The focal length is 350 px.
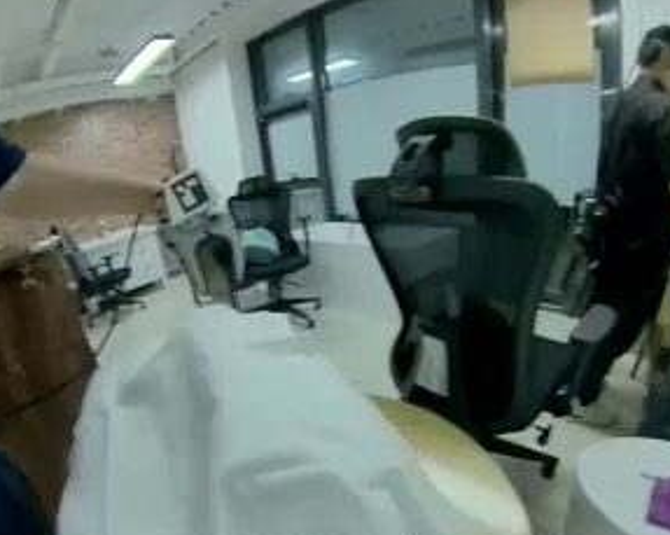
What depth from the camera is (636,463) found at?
0.562m

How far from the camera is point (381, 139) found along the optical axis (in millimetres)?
3131

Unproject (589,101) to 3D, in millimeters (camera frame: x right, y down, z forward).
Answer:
(1576, -1170, 1972)

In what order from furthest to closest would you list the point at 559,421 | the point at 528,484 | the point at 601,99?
the point at 601,99, the point at 559,421, the point at 528,484

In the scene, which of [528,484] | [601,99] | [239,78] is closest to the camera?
[528,484]

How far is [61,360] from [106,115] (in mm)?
4203

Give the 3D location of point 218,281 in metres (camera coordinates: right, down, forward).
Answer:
(-0.195, 0.019, 0.588)

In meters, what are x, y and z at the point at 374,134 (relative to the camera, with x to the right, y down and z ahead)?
(0.334, -1.184, 3.167)

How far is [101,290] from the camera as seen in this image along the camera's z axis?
3390 millimetres

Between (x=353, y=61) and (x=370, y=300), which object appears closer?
(x=370, y=300)

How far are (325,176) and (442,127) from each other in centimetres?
304.3

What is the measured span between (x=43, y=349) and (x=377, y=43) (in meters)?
3.181

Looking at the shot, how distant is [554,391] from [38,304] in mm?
1391

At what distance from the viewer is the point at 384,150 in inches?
123.78

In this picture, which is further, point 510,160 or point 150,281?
point 150,281

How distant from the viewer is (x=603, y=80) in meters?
1.874

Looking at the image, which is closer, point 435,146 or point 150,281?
point 435,146

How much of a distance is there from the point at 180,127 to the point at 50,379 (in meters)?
4.466

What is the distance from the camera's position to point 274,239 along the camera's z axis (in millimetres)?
2747

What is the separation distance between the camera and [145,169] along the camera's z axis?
14.008 ft

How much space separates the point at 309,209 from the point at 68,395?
3.250 meters

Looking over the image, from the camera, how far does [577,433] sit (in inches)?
47.06

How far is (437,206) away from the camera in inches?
26.69
